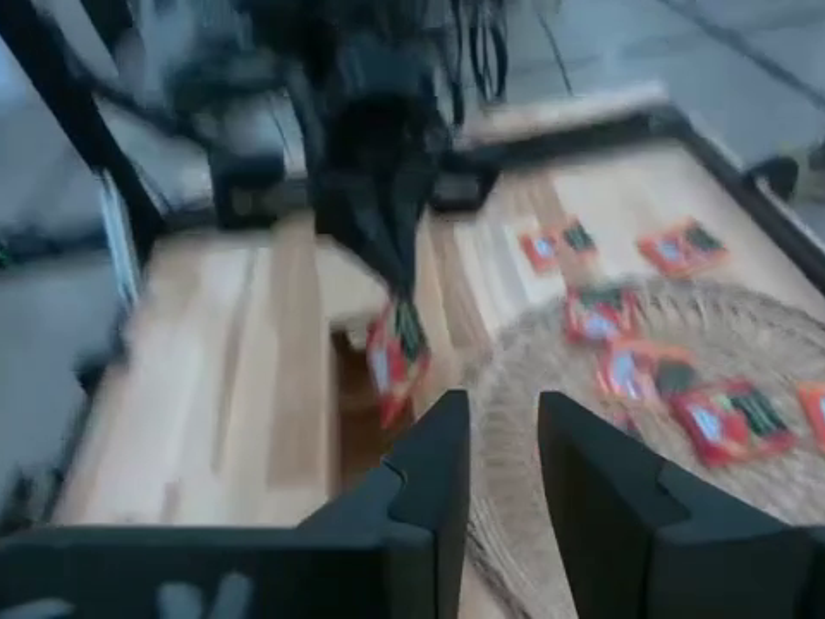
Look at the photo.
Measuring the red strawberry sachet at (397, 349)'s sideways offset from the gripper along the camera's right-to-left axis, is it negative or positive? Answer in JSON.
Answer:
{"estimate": "positive"}
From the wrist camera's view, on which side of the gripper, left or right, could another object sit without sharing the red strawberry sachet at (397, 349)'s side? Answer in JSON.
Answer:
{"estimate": "right"}
